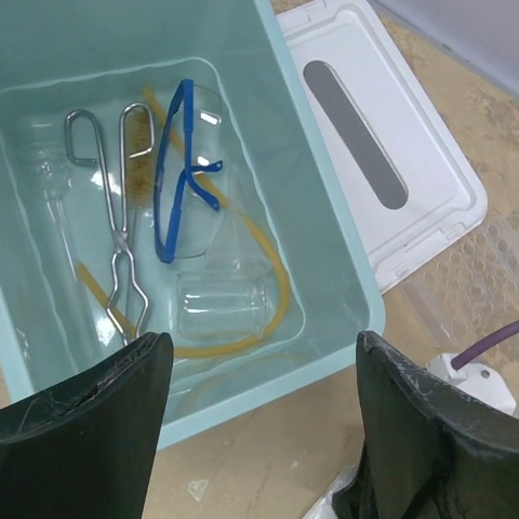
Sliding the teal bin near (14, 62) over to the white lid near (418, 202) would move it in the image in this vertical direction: down.
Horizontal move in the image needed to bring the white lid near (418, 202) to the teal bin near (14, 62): left.
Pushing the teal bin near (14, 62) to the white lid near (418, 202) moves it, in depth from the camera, farther
